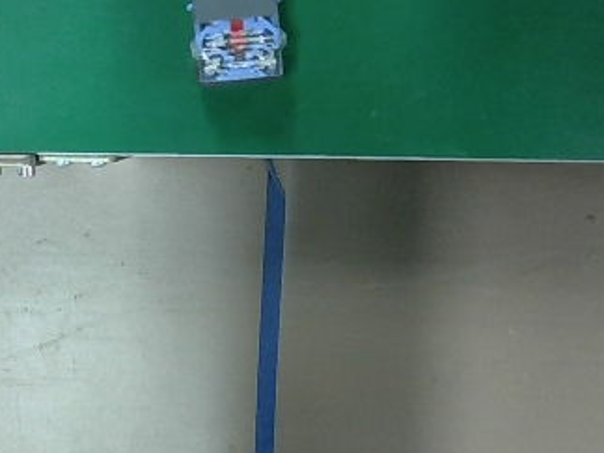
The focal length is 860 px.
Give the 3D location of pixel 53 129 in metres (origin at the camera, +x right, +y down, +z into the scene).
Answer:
(-0.105, -0.041, 0.358)

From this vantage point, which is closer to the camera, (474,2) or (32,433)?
(474,2)

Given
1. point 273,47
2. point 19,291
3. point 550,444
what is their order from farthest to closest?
point 550,444 > point 19,291 > point 273,47

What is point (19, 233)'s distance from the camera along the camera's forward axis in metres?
0.432

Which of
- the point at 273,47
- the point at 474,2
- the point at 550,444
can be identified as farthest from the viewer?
the point at 550,444

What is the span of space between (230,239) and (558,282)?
0.171 meters

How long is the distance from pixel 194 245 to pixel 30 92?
12.4cm

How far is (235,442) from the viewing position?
0.456 meters

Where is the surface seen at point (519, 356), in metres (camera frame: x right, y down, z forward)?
(0.112, 0.069, 0.466)

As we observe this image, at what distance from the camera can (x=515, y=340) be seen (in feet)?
1.525

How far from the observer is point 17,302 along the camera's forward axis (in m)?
0.436

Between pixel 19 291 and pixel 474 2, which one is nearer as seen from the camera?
pixel 474 2

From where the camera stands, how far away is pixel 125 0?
1.168ft

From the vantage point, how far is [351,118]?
1.213 feet

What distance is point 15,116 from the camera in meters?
0.356

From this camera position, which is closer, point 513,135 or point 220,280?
point 513,135

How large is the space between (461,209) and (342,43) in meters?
0.128

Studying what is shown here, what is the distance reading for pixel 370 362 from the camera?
0.459 m

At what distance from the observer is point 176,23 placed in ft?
1.178

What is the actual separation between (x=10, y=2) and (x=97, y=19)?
0.121 ft

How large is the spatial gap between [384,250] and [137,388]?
0.148 meters

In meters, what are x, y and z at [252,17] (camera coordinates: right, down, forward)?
(-0.020, -0.082, 0.344)

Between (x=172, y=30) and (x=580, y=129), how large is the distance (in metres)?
0.176
